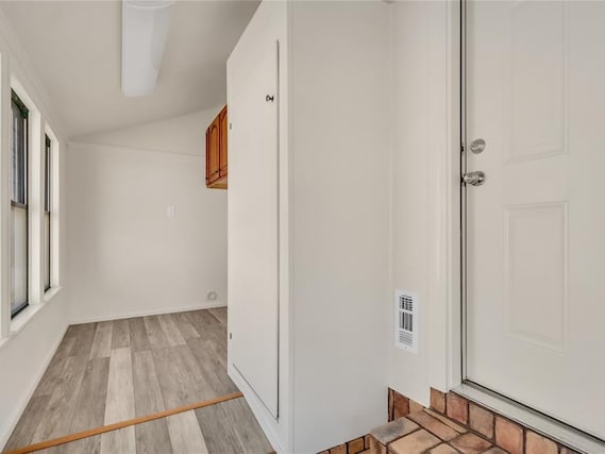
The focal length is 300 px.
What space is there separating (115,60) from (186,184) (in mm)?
1993

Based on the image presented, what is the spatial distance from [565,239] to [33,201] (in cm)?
311

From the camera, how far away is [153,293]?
3731mm

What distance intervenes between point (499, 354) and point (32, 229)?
2.98 meters

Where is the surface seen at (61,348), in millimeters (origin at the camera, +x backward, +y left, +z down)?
(-2581, 2155, 1080)

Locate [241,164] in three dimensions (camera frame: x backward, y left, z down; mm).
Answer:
(-1880, 386, -396)

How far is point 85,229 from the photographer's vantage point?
339 centimetres

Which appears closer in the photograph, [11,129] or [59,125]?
[11,129]

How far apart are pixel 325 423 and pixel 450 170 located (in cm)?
126

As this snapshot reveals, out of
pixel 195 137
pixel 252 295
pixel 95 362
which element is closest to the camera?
pixel 252 295

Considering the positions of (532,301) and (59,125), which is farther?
(59,125)

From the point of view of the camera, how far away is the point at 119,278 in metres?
3.56

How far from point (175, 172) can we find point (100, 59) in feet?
6.39

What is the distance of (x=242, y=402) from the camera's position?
5.88ft

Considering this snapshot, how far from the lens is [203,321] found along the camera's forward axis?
343cm

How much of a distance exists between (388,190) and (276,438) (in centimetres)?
131

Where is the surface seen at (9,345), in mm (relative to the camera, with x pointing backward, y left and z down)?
(-1526, 1561, 627)

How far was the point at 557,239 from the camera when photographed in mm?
1080

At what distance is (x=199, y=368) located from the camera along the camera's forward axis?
2221 millimetres

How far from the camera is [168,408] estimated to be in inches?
67.4

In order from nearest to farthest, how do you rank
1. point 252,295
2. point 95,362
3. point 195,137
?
point 252,295 < point 95,362 < point 195,137

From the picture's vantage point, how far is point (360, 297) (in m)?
1.47

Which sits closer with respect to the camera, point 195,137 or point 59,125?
point 59,125
